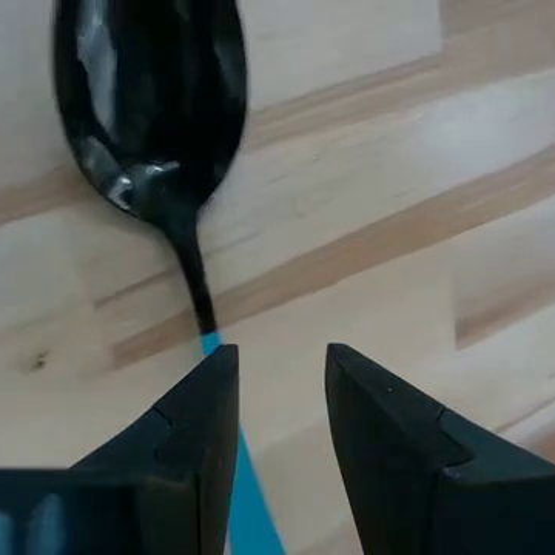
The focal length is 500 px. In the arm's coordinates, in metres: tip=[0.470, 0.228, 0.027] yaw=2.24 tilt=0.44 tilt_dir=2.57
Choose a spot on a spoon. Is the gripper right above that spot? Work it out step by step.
Spoon: at (148, 53)
Where the gripper would land: (230, 327)
Gap right in the image ≈ -0.023 m
Gap up in the image ≈ 0.068 m
Image right, in the arm's axes = (cos(yaw), sin(yaw)) = (cos(2.24), sin(2.24)) = (-0.620, 0.784)
Image up, in the arm's axes = (-sin(yaw), cos(yaw)) = (-0.784, -0.620)
Move = gap right × image right + gap up × image up = -0.023 × (-0.620, 0.784) + 0.068 × (-0.784, -0.620) = (-0.039, -0.060) m
Goal = tip + move = (0.470, 0.228) + (-0.039, -0.060) = (0.431, 0.168) m
Distance to move = √((-0.039)² + (-0.060)²) = 0.072 m
Lined up (within 0.02 m)? 0.072 ≥ 0.02, so no
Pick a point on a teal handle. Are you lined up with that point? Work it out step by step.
Teal handle: at (244, 521)
Where the gripper would land: (230, 327)
Gap right in the image ≈ 0.006 m
Gap up in the image ≈ -0.067 m
Image right, in the arm's axes = (cos(yaw), sin(yaw)) = (cos(2.24), sin(2.24)) = (-0.620, 0.784)
Image up, in the arm's axes = (-sin(yaw), cos(yaw)) = (-0.784, -0.620)
Move = gap right × image right + gap up × image up = 0.006 × (-0.620, 0.784) + (-0.067) × (-0.784, -0.620) = (0.049, 0.046) m
Goal = tip + move = (0.470, 0.228) + (0.049, 0.046) = (0.519, 0.274) m
Distance to move = √(0.049² + 0.046²) = 0.067 m
Lined up (within 0.02 m)? 0.067 ≥ 0.02, so no
